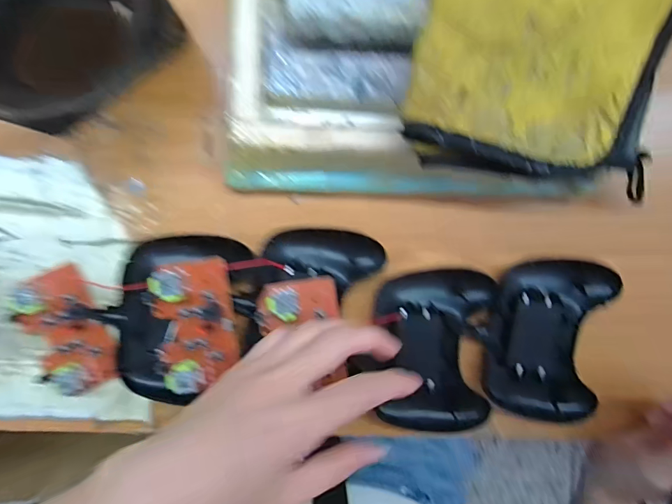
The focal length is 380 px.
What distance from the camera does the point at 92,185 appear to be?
0.892 ft

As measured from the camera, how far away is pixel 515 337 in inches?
11.65

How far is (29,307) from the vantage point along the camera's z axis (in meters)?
0.26

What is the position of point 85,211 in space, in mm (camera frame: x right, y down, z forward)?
(-184, -30, 273)

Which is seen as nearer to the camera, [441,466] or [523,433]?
[523,433]

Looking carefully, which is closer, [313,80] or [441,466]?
[313,80]

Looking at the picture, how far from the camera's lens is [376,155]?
9.84 inches

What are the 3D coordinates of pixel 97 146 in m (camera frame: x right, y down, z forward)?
(-0.173, -0.076, 0.270)

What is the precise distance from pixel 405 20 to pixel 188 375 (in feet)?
0.87

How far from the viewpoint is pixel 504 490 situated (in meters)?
1.16

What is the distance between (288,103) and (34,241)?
0.697 ft

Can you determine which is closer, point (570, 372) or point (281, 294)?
point (281, 294)

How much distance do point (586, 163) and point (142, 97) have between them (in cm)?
30.1

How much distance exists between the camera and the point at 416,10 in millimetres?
233

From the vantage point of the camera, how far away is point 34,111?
23.5cm

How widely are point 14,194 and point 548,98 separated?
1.202 feet

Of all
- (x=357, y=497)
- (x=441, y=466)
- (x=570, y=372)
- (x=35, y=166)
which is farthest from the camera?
(x=441, y=466)

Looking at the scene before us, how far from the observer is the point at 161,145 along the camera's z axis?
10.88 inches

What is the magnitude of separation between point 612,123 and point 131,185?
12.61 inches

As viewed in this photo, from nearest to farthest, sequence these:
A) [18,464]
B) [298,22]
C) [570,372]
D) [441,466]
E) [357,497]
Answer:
1. [298,22]
2. [570,372]
3. [357,497]
4. [441,466]
5. [18,464]

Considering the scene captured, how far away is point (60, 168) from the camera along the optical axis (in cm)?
27.2

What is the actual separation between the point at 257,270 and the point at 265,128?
98 mm

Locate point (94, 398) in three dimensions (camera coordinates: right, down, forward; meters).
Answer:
(-0.184, 0.111, 0.284)
